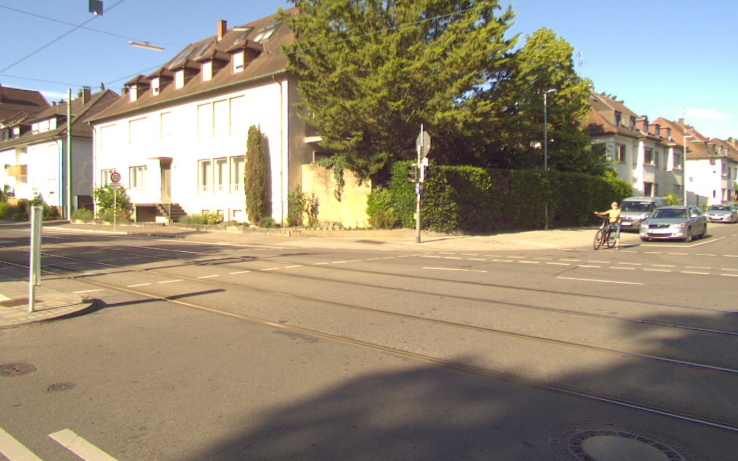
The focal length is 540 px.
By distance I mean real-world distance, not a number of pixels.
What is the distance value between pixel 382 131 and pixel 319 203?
5.88 metres

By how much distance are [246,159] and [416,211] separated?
9263 mm

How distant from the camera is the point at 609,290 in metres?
9.48

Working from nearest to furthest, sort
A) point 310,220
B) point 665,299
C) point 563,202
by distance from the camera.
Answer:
point 665,299
point 310,220
point 563,202

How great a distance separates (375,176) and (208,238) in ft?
26.1

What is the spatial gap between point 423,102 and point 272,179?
28.5 feet

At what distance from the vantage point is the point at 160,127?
32991mm

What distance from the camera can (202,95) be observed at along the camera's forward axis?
98.2 ft

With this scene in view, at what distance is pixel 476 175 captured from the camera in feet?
75.4

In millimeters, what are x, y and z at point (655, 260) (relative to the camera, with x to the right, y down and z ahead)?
(8086, 782, 16051)

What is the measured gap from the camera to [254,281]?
9998 millimetres

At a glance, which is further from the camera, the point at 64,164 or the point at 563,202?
the point at 64,164

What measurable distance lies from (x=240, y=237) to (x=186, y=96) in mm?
11362

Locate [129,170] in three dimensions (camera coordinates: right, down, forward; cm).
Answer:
(-1650, -399, 3589)

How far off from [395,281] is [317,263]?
3.56 meters

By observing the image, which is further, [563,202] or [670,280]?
[563,202]

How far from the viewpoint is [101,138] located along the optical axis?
127 ft

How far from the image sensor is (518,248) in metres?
19.9

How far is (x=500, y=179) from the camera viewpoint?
24.7 metres

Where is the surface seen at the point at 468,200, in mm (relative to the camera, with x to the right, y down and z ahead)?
(4103, -1250, 22771)

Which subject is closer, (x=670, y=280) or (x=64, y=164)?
(x=670, y=280)

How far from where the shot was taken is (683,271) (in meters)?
12.8

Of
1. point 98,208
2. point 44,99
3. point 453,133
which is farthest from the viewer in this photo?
point 44,99
